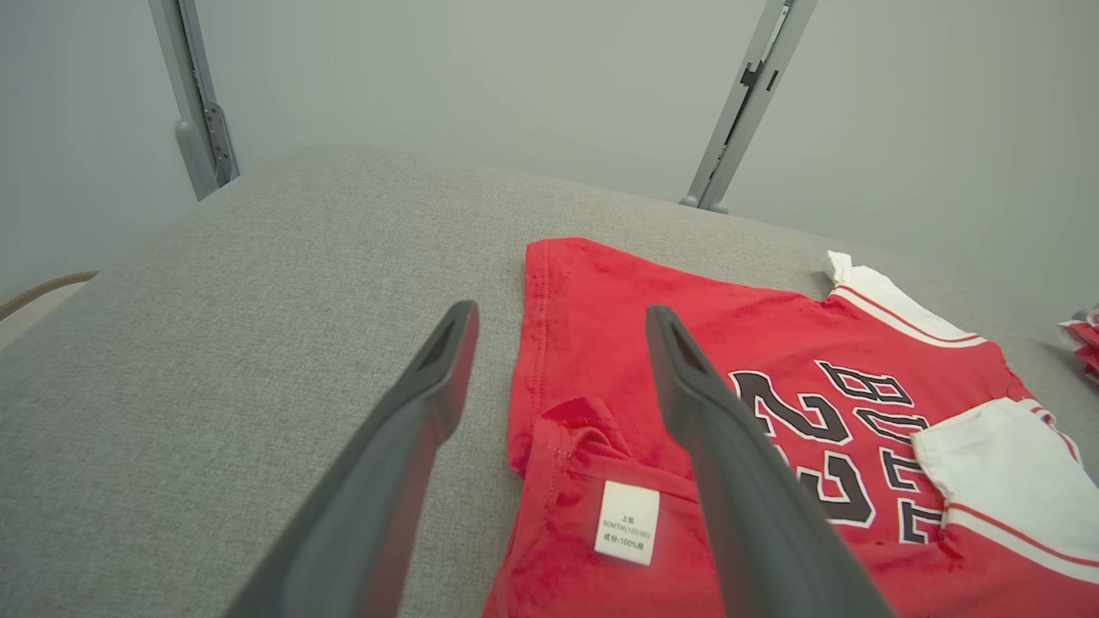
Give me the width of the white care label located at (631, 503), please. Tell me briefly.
About 0.025 metres.

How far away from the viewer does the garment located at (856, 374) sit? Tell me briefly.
Close to 0.302 metres.

